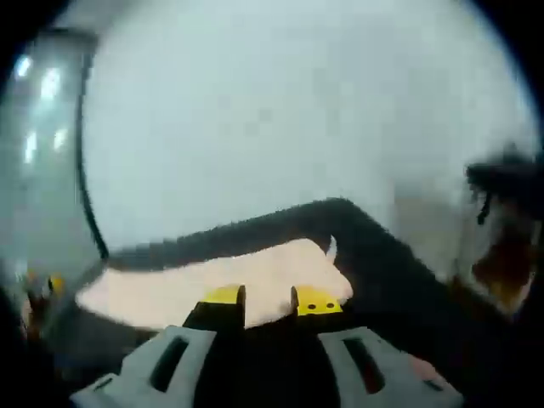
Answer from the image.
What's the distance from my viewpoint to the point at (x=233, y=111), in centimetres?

Around 46.1cm.

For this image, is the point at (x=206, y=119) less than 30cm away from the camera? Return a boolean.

False

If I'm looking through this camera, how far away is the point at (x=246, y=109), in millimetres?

Around 461mm.

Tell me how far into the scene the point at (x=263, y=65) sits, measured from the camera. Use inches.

Around 15.8in.

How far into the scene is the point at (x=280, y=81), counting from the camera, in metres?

Around 0.424m.

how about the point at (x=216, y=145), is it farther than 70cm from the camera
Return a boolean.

False

